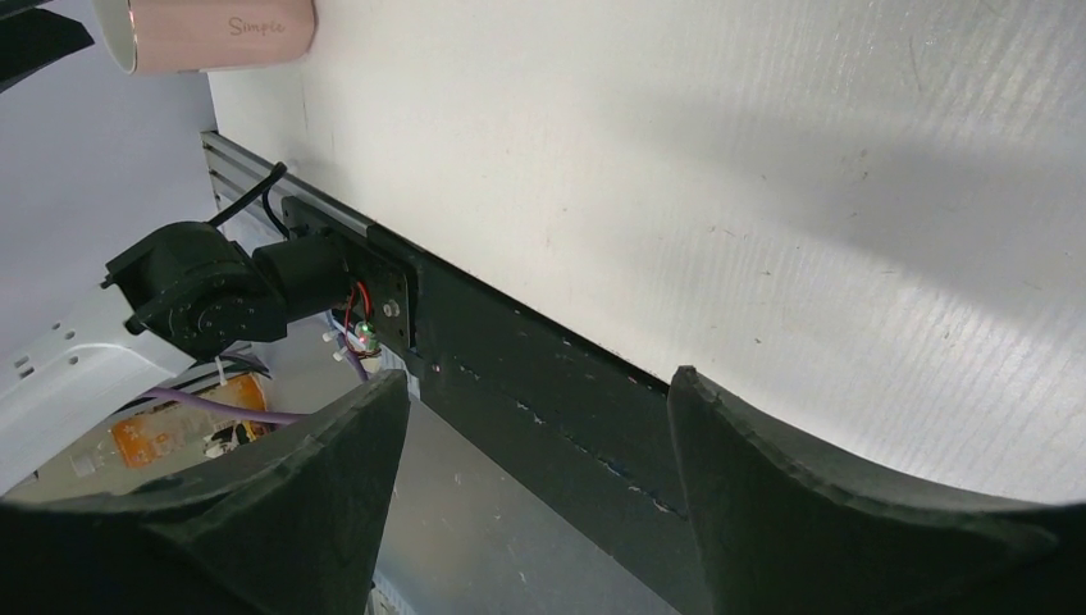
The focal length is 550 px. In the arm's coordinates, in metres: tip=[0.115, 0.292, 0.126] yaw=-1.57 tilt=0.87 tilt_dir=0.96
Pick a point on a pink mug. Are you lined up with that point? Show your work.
Pink mug: pixel (168, 35)
Going straight down, the gripper lands at: (733, 274)
Gap right in the picture ≈ -0.302 m
Gap up in the picture ≈ 0.092 m
Picture right, in the arm's axes = (cos(yaw), sin(yaw)) = (cos(-1.57), sin(-1.57)) = (0.001, -1.000)
Picture up, in the arm's axes = (-sin(yaw), cos(yaw)) = (1.000, 0.001)
Move = gap right × picture right + gap up × picture up = -0.302 × (0.001, -1.000) + 0.092 × (1.000, 0.001) = (0.092, 0.302) m
Goal = tip + move = (0.115, 0.292) + (0.092, 0.302) = (0.207, 0.594) m
Length of the move = √(0.092² + 0.302²) = 0.316 m
Lined up (within 0.02 m)? 0.316 ≥ 0.02, so no
